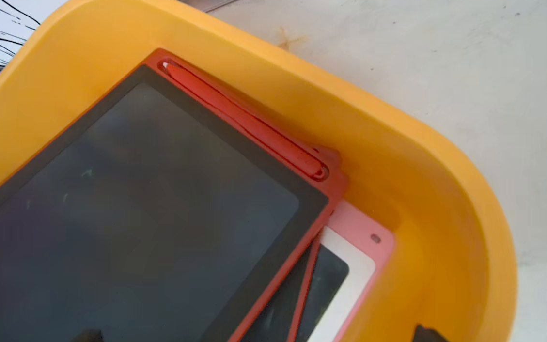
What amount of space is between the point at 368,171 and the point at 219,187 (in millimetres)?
74

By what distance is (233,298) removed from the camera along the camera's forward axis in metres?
0.150

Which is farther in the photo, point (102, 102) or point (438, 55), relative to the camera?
point (438, 55)

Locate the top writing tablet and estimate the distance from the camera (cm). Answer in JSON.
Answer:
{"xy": [79, 230], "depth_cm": 15.5}

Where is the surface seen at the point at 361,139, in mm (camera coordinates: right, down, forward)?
(38, -13, 146)

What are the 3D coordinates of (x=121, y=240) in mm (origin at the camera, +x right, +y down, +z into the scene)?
(-73, 31, 154)

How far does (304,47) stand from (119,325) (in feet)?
0.618

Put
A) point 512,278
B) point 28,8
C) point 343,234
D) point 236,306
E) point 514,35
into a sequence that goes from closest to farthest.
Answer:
point 512,278, point 236,306, point 343,234, point 514,35, point 28,8

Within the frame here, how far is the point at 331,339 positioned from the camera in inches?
6.28

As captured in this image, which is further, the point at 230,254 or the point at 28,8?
the point at 28,8

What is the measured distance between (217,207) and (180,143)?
0.132 feet

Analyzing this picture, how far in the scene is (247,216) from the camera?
162 mm

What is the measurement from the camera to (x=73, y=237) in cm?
15.3

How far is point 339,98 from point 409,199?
54 mm

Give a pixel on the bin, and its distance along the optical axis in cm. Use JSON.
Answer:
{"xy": [430, 181], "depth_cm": 13.2}

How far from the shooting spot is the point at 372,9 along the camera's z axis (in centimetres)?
22.4

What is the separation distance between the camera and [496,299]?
0.349ft

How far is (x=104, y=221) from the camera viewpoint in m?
0.157

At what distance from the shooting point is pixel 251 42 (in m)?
0.152

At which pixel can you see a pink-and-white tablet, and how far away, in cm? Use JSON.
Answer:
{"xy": [355, 271], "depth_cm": 16.5}
